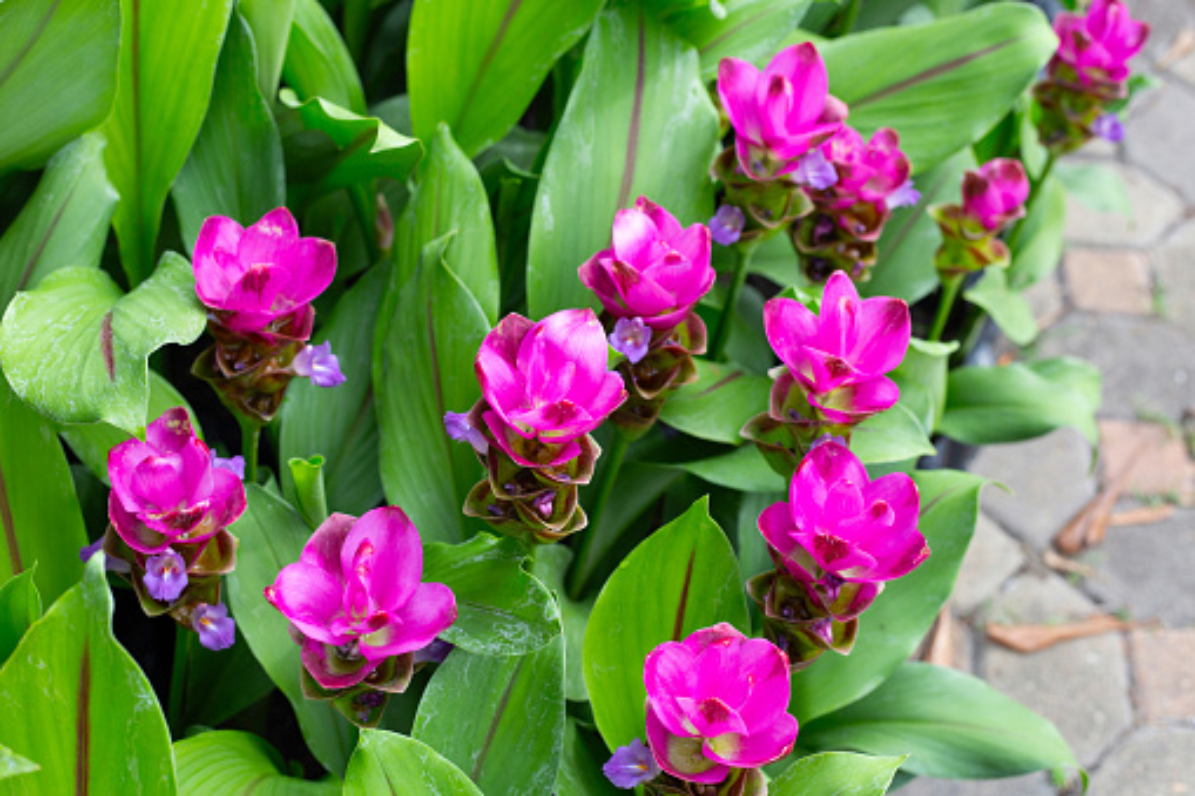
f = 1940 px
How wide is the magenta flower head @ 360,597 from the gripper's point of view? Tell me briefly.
7.7 cm or so.
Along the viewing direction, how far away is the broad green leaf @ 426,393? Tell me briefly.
Depth: 99.9 cm.
